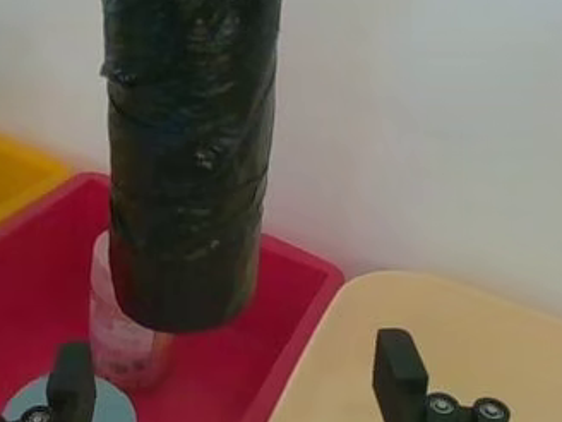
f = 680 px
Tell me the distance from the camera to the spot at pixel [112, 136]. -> About 7.1in.
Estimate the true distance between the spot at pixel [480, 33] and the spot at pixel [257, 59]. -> About 8.7in, straight-line.
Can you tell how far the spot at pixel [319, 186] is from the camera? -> It's 16.6in away.
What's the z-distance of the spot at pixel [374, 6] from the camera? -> I'd say 14.3in.
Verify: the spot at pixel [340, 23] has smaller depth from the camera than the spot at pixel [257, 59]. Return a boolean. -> False
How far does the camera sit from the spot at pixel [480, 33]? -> It's about 14.0in away.
